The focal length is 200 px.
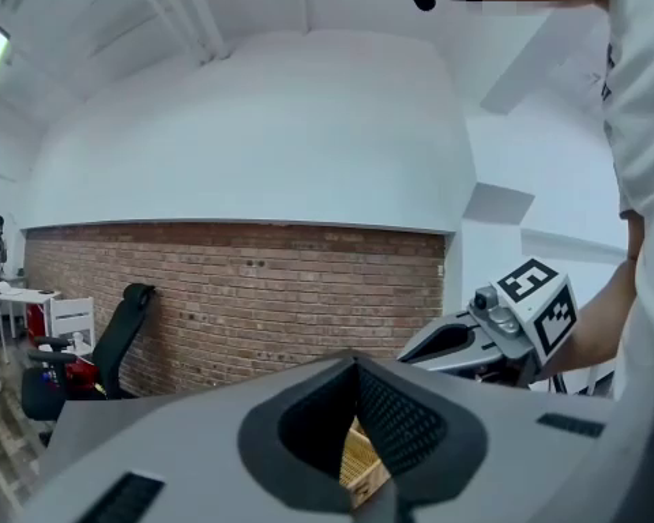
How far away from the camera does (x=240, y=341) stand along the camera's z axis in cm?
116.0

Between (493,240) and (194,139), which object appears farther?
(194,139)

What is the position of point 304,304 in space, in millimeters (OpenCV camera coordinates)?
(-128, 241, 1141)

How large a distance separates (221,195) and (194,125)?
632mm

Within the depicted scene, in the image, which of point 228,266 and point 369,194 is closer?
point 369,194

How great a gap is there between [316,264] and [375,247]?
344mm

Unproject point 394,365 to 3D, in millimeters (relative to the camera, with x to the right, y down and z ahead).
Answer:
(34, 55, 97)

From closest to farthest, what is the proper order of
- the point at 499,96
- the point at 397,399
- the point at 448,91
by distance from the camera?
the point at 397,399, the point at 499,96, the point at 448,91

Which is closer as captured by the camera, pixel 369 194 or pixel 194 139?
pixel 369 194

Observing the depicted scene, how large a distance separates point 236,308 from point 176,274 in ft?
1.627

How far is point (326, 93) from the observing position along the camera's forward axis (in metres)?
1.058

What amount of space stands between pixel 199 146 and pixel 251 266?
84.3 centimetres

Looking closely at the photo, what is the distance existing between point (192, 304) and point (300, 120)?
1.300m

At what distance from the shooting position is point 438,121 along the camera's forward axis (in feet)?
3.239

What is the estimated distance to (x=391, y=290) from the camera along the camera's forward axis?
110.6cm

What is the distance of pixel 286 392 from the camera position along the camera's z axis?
74 mm

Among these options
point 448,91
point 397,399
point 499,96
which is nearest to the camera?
point 397,399

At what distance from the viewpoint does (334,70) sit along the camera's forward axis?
1068 mm

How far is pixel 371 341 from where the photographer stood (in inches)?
43.40

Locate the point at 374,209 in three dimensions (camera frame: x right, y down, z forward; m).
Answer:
(0.236, -0.267, 0.996)

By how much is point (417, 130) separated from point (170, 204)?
155.2 centimetres

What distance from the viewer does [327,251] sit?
3.757 feet

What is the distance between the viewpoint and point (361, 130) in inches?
40.30
